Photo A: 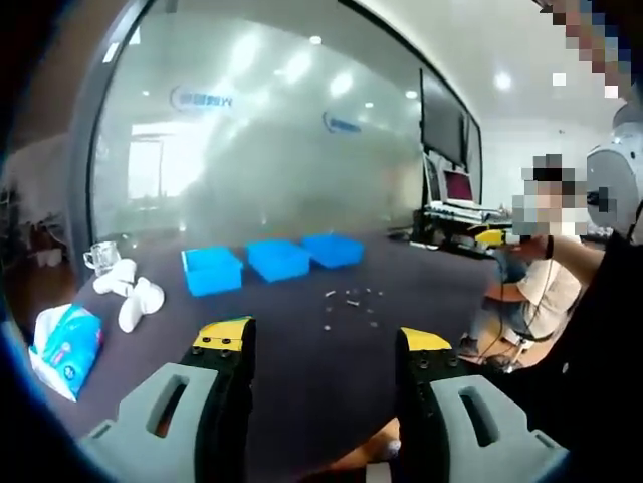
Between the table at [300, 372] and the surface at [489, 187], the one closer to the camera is the table at [300, 372].
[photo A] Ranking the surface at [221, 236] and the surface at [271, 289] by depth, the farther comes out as the surface at [221, 236].
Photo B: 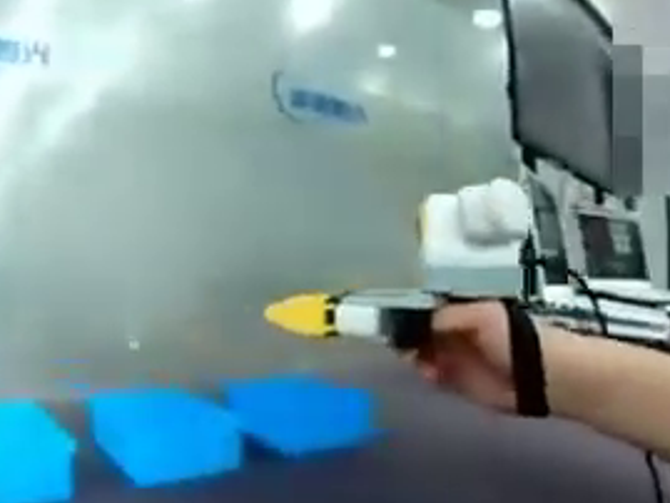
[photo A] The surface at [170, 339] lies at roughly 21 cm from the camera.
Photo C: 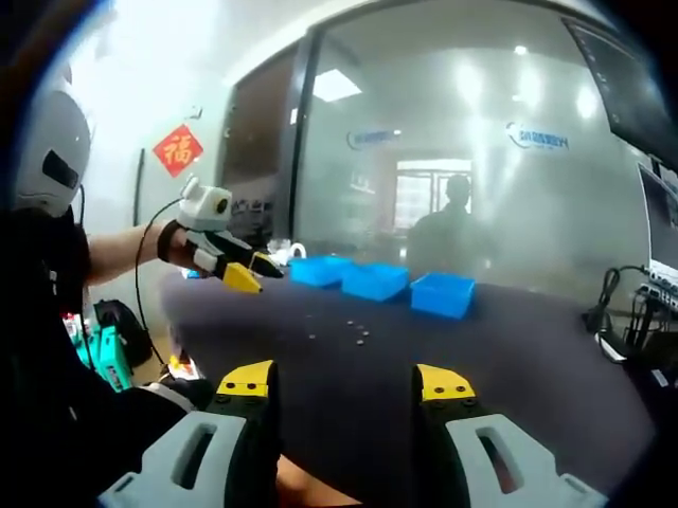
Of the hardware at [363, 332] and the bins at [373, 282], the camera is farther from the bins.
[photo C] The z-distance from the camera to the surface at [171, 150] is 113 cm.
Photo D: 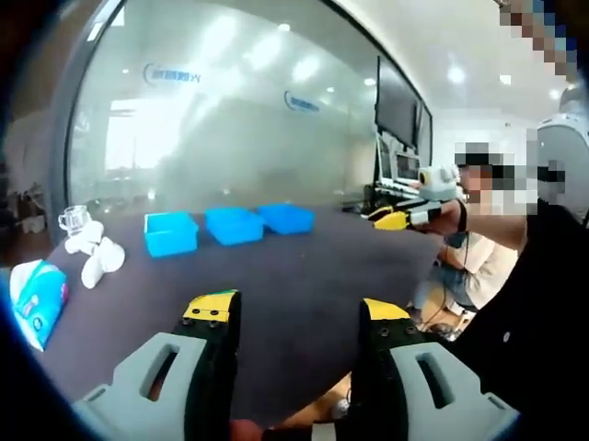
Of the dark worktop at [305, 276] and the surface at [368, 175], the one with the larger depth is the surface at [368, 175].
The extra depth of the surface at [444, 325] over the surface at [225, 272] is 59 cm.
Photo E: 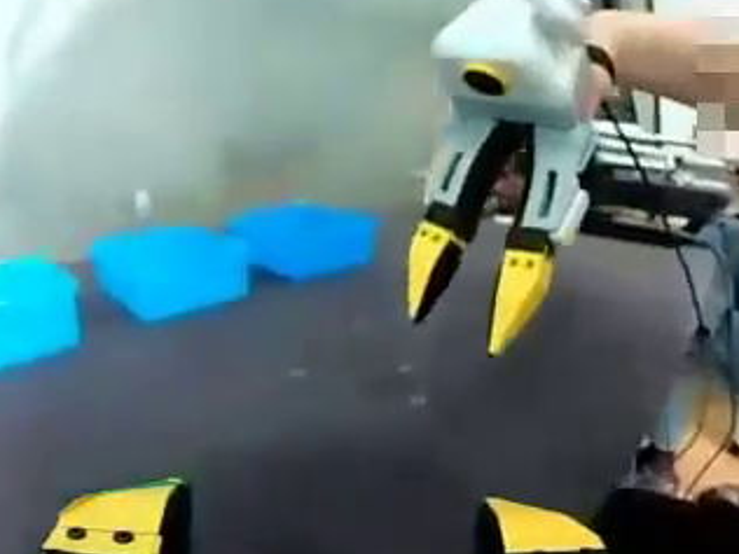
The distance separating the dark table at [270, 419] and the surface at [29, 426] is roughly 15 cm.
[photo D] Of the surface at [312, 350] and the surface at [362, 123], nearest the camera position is the surface at [312, 350].
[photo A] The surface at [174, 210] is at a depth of 56 cm.
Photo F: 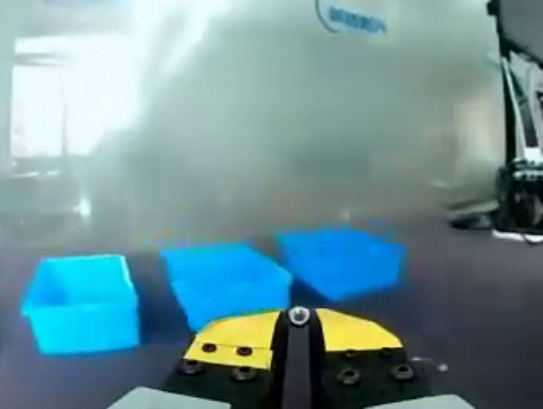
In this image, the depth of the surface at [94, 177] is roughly 59 cm.
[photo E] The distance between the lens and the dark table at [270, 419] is 26 cm.
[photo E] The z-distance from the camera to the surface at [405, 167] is 116 cm.
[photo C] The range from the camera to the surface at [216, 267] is 24 cm.
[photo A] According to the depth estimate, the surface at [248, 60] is 58 cm from the camera.
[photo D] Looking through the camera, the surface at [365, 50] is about 115 cm away.
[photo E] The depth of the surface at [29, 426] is 23 cm.
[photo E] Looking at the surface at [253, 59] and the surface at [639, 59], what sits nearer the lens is the surface at [639, 59].
